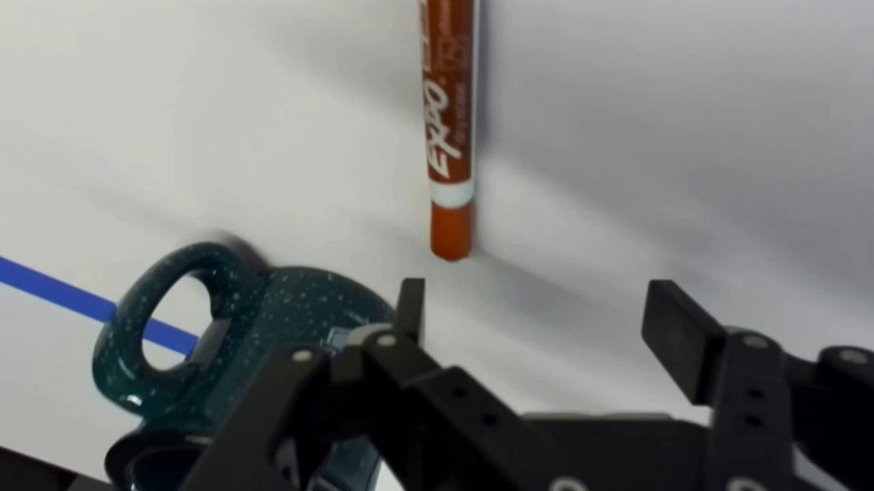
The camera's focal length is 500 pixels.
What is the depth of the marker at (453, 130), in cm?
16.3
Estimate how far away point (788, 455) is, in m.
0.076
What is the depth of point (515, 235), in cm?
20.2
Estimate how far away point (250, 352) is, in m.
0.186
